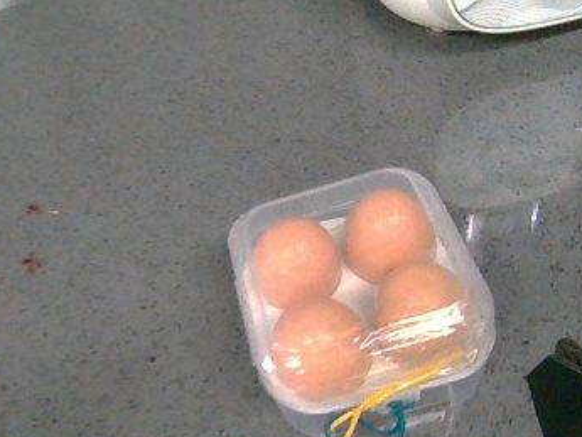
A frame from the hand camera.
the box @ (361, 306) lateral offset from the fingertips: Right by 6.1 centimetres
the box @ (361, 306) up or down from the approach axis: Down
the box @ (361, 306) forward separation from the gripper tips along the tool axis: 15.0 centimetres
